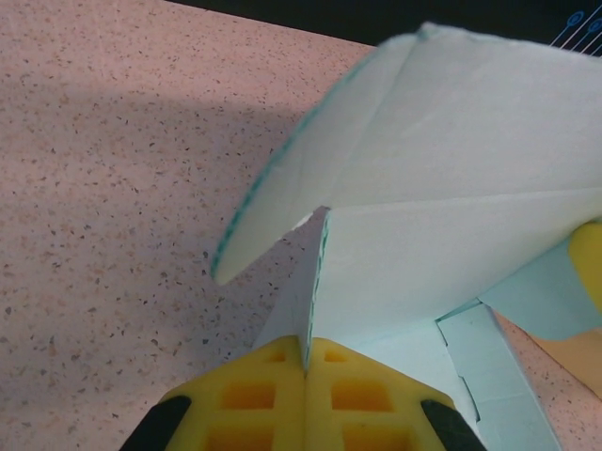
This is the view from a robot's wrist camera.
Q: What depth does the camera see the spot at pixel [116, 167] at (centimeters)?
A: 23.5 centimeters
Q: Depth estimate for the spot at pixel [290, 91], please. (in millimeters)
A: 331 millimeters
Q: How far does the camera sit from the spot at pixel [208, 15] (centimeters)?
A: 35.2 centimeters
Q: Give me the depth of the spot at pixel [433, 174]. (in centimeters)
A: 7.1 centimeters
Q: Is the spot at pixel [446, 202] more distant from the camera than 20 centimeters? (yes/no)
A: no
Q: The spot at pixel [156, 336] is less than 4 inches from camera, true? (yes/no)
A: no
